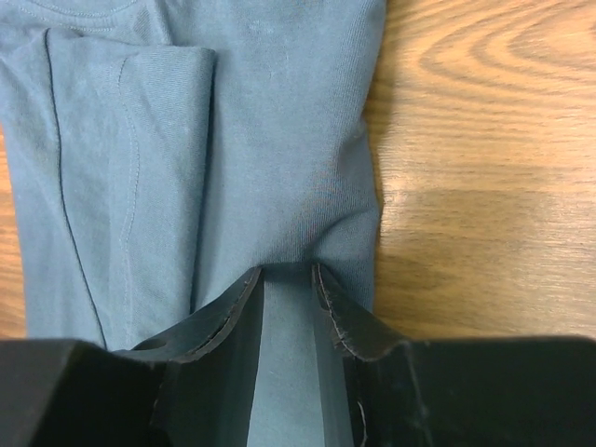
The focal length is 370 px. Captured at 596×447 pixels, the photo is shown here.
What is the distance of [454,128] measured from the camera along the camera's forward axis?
0.123m

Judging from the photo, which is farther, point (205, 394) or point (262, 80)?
point (262, 80)

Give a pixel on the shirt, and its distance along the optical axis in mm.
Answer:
(261, 140), 150 mm

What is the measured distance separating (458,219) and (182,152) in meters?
0.117

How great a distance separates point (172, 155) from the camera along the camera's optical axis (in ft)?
0.544

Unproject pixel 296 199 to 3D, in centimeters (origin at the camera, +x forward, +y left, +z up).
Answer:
(14.1, 0.1, 1.0)

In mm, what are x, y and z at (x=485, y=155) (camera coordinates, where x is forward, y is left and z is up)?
(120, -61, 23)

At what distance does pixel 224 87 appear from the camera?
6.20 inches

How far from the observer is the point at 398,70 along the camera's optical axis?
128 millimetres

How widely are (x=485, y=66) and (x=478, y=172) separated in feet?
0.110

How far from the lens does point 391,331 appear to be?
8.3 cm

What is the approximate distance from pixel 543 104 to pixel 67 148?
23.5 centimetres

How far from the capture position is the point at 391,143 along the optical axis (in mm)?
132

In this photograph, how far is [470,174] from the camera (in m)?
0.122

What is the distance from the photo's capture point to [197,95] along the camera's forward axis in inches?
6.15

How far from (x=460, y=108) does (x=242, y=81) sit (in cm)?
8.7

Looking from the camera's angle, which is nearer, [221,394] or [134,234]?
[221,394]

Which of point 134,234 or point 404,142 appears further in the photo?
point 134,234
